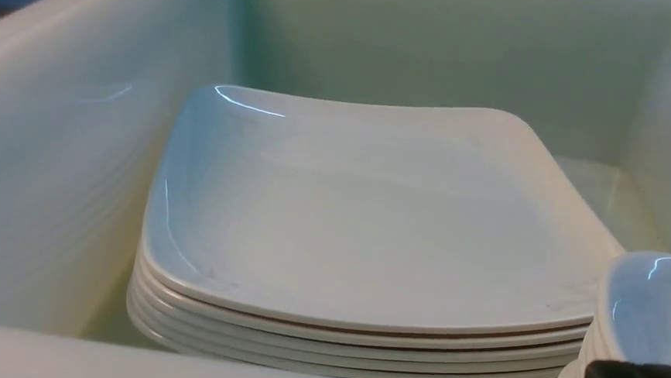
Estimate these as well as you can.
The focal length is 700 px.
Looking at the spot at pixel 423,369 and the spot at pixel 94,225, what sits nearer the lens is the spot at pixel 423,369.
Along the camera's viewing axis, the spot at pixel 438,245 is 36.4 cm out.
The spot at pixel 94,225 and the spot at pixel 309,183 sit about 12.3 cm from each other.
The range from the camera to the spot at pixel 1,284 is 28.1 cm.
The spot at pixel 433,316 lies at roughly 30.9 cm from the camera.
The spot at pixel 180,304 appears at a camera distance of 29.6 cm.
